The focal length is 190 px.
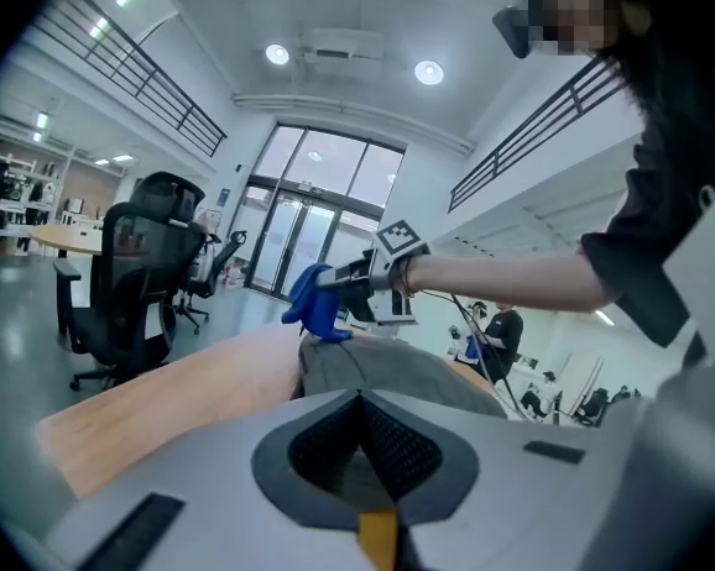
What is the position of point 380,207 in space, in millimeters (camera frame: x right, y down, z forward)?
(524, -1811, 4138)

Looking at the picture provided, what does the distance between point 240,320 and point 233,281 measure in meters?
1.903

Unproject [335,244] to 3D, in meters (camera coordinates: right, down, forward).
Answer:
(-0.493, -0.952, 4.225)

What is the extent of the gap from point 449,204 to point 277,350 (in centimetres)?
457.1

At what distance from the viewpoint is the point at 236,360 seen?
334 millimetres

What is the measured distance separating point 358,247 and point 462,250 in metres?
2.351

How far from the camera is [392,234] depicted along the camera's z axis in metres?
0.282

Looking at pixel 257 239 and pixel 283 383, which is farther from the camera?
pixel 257 239

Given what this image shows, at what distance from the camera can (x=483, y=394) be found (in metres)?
0.228

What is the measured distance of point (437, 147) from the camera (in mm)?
3833

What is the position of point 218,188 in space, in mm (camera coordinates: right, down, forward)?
(-3513, -2522, 3850)

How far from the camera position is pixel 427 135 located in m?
3.607

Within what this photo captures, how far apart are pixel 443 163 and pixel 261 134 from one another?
463.7 centimetres

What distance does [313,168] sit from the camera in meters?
4.218

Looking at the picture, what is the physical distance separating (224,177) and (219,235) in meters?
1.562

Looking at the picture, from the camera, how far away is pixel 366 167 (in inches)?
164.47

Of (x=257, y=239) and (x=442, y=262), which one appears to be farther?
(x=257, y=239)

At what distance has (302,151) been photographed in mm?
4236

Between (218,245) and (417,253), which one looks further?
(218,245)

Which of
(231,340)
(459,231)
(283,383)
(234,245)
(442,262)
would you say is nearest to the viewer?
(442,262)

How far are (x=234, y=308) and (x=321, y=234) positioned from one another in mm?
2476

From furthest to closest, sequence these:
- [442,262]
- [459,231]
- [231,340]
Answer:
[459,231] → [231,340] → [442,262]

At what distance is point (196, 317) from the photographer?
70.46 inches
